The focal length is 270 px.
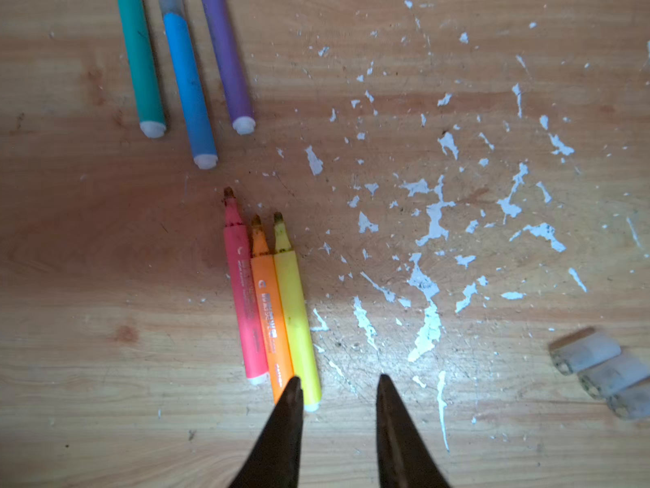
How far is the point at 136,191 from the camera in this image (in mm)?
199

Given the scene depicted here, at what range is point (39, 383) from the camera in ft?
0.662

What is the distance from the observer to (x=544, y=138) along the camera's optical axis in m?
0.188

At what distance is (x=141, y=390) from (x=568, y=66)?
37.2 cm

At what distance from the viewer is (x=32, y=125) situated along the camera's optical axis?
0.660ft

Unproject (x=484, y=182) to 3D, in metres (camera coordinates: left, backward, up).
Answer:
(-0.113, -0.190, 0.041)

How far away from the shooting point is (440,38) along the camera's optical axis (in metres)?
0.190

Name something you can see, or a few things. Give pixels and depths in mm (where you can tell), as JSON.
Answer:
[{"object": "greyish cap", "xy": [170, 5]}, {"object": "pink pen", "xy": [245, 295], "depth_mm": 183}]

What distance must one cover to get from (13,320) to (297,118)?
24.1 centimetres

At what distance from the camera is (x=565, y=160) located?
0.188 m

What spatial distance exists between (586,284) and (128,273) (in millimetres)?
323

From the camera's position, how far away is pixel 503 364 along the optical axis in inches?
7.47

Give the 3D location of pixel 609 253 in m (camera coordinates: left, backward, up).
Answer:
(-0.201, -0.187, -0.007)

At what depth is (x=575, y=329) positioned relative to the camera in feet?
0.617

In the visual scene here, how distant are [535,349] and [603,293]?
61 millimetres
